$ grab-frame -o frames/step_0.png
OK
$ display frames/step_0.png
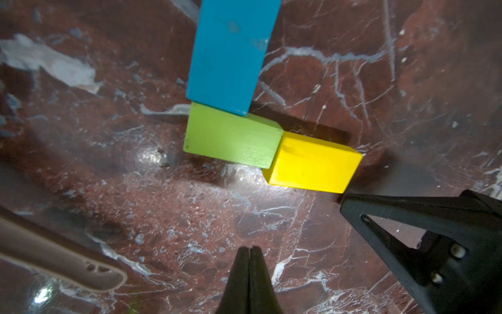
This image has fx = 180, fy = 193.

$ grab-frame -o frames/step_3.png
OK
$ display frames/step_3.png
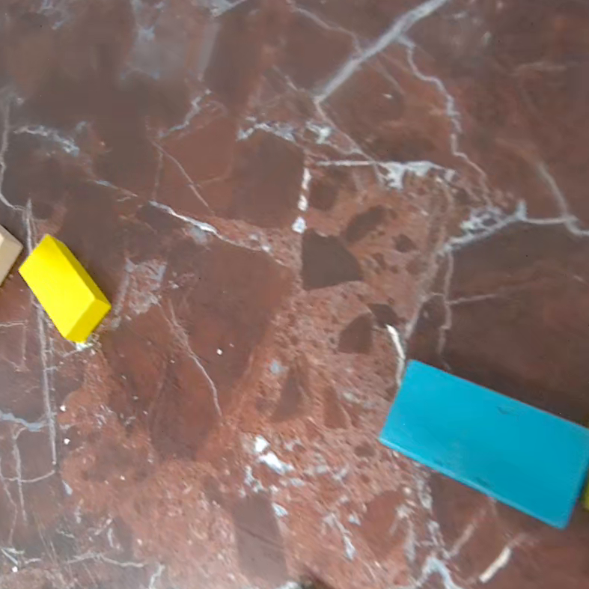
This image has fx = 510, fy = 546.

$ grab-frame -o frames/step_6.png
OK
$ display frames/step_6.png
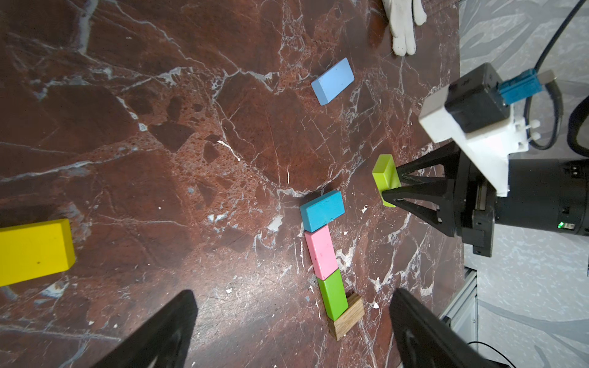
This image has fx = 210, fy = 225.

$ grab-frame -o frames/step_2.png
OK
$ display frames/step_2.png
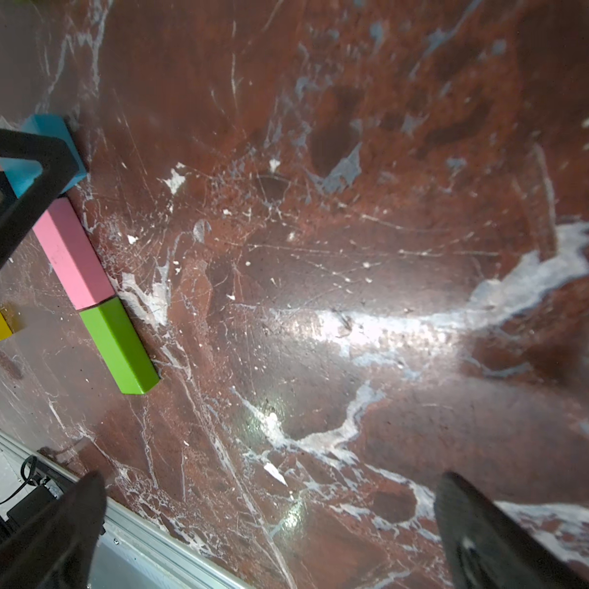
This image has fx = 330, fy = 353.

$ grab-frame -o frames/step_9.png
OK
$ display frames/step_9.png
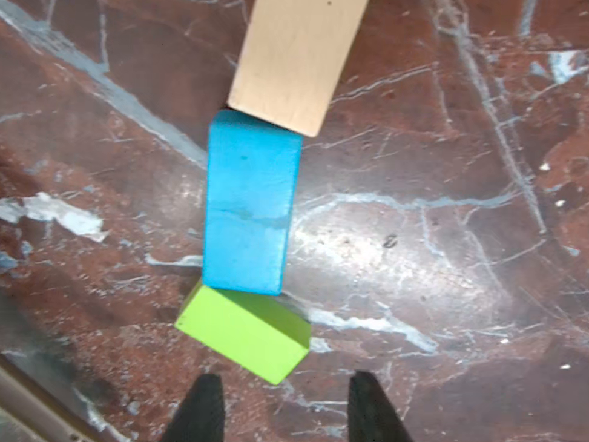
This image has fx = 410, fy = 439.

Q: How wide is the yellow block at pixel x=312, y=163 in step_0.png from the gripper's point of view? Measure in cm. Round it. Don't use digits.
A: three centimetres
